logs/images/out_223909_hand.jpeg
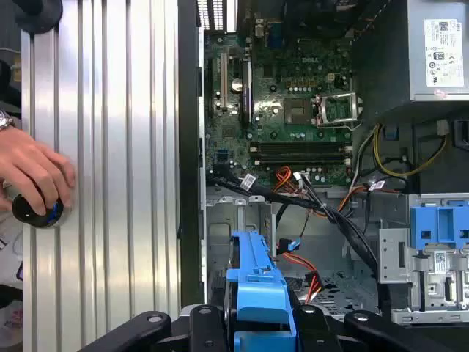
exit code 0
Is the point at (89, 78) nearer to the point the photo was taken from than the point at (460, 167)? Nope.
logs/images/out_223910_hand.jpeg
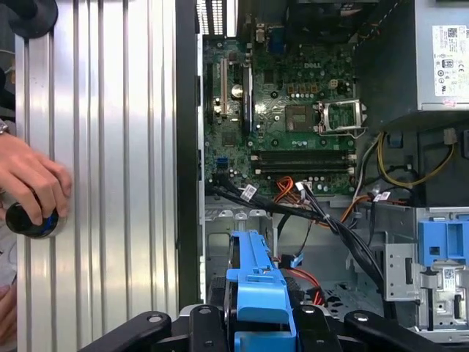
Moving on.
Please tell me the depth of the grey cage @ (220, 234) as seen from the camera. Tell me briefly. Looks like 46.3 centimeters.
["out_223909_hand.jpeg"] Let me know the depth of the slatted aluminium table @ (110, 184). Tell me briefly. The slatted aluminium table @ (110, 184) sits about 47.9 centimeters away.
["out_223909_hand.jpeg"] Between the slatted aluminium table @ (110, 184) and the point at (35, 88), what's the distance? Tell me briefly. Straight line: 20.6 centimeters.
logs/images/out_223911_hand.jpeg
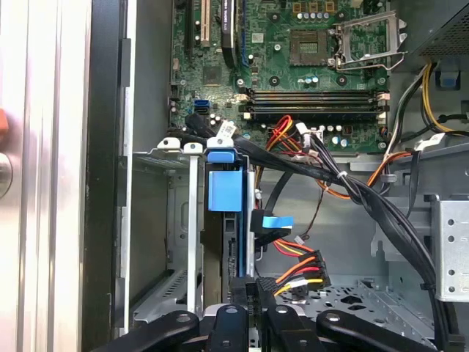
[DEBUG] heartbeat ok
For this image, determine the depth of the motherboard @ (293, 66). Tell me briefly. I'd say 33.0 centimeters.
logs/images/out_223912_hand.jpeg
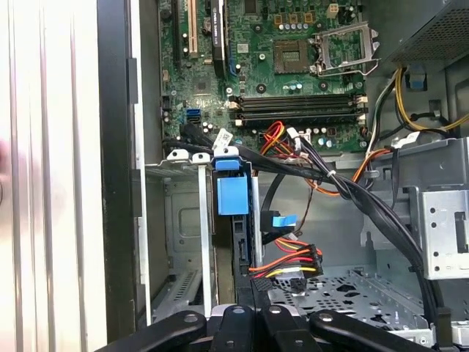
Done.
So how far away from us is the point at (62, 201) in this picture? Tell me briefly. The depth is 36.6 centimeters.
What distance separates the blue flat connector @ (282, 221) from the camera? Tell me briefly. Estimated at 18.8 centimeters.
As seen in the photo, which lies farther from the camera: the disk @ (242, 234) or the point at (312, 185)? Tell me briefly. The point at (312, 185) is further.
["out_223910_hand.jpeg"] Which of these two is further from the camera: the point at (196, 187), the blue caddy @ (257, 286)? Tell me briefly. It's the point at (196, 187).
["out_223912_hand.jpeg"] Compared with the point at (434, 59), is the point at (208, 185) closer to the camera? Yep.
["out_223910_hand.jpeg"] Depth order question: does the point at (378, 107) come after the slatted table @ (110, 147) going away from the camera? Nope.
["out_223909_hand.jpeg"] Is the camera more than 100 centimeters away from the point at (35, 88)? Nope.
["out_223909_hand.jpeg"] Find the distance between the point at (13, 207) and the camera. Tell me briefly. 42.7 centimeters, roughly.
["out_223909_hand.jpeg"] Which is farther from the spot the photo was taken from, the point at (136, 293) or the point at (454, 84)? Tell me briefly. The point at (136, 293) is the more distant one.
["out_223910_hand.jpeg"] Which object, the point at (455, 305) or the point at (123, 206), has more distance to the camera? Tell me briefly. Looks like the point at (123, 206).
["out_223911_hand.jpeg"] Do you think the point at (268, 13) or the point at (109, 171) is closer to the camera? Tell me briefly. The point at (109, 171).
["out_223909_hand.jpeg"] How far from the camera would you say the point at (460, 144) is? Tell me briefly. That's 36.4 centimeters.
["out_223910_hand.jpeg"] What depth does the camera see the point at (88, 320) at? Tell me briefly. It's roughly 46.1 centimeters from the lens.
